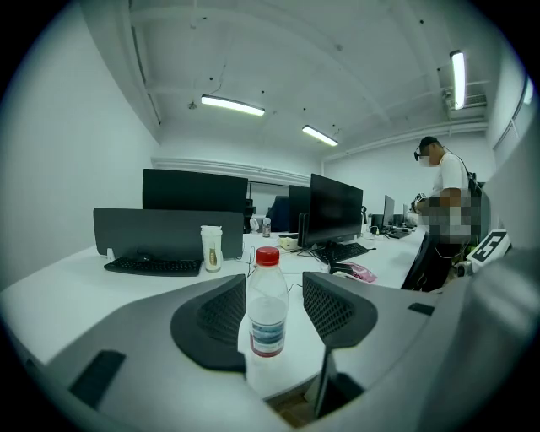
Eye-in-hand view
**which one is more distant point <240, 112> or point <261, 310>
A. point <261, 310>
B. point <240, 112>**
B

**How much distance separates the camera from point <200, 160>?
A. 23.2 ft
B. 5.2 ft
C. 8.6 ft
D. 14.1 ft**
C

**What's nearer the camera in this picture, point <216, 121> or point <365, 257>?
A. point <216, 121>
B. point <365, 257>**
B

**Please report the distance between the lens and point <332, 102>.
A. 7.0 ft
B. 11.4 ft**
A

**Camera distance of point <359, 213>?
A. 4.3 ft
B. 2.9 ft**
B

